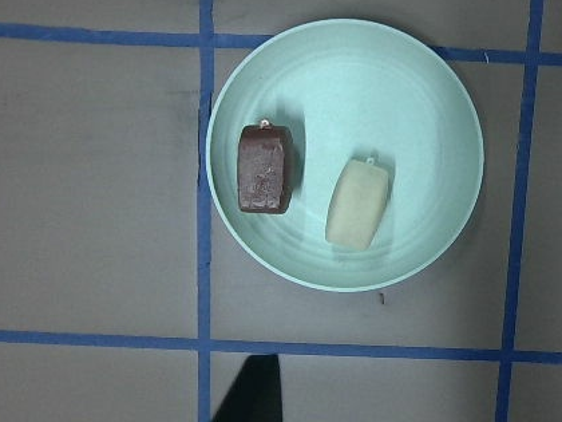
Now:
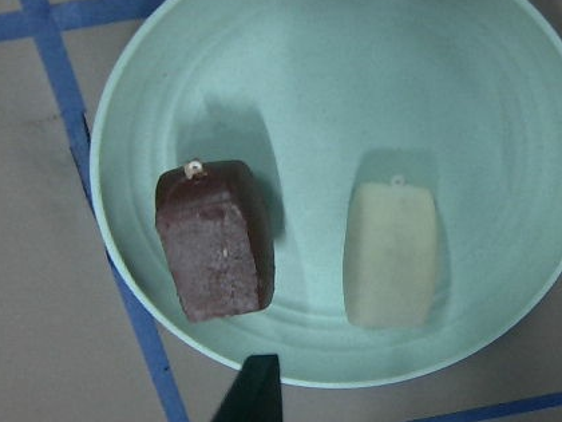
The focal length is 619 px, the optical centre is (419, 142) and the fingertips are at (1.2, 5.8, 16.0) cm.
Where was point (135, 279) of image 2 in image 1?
[215, 186]
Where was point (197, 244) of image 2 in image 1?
[256, 161]
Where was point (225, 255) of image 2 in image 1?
[269, 171]
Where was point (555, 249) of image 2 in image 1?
[455, 224]
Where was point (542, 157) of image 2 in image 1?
[456, 168]
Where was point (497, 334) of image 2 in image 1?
[411, 272]
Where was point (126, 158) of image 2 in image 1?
[228, 118]
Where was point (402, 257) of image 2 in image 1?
[362, 196]
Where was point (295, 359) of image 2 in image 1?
[288, 266]
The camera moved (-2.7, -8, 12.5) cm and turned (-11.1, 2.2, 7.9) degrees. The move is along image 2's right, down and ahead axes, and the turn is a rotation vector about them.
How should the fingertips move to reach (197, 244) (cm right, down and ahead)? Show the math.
Match in image 1: (256, 161)
Lens distortion: small
With the camera's turn undone = (256, 161) rotated by (11.1, -2.2, -7.9) degrees = (225, 65)
Shift in y = 65 - 244 = -179 px
Pixels from centre = 65 - 142 = -77 px
Depth = (focal length · move down - pixels from centre · move ahead) / shift = (619 · (-8) - (-77) · 12.5) / (-179) = (-4952 - (-962.5)) / (-179) = -3989.5 / (-179) = 22.3 cm
Right of the camera = (x - centre x) · depth / focal length = (197 - 419) · 22.3 / 619 = -8.0 cm
Down from the camera = (y - centre y) · depth / focal length = (244 - 142) · 22.3 / 619 = 3.7 cm
From the fingertips = (right, down, depth) - fingertips = (-8.0, 3.7, 22.3) - (1.2, 5.8, 16.0) = (-9.2, -2.1, 6.3) cm
Between the fingers? no
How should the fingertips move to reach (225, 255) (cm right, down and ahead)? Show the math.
Match in image 1: (269, 171)
Lens distortion: small
With the camera's turn undone = (269, 171) rotated by (11.1, -2.2, -7.9) degrees = (240, 73)
Shift in y = 73 - 255 = -182 px
Pixels from centre = 73 - 142 = -69 px
Depth = (focal length · move down - pixels from centre · move ahead) / shift = (619 · (-8) - (-69) · 12.5) / (-182) = (-4952 - (-862.5)) / (-182) = -4089.5 / (-182) = 22.5 cm
Right of the camera = (x - centre x) · depth / focal length = (225 - 419) · 22.5 / 619 = -7.1 cm
Down from the camera = (y - centre y) · depth / focal length = (255 - 142) · 22.5 / 619 = 4.1 cm
From the fingertips = (right, down, depth) - fingertips = (-7.1, 4.1, 22.5) - (1.2, 5.8, 16.0) = (-8.3, -1.7, 6.5) cm
Between the fingers? no
